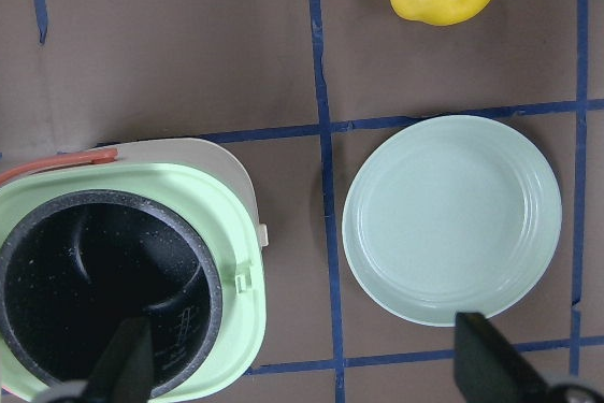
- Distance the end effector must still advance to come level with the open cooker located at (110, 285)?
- approximately 22.1 cm
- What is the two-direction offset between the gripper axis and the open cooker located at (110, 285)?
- 13.1 cm to the left, then 7.6 cm down
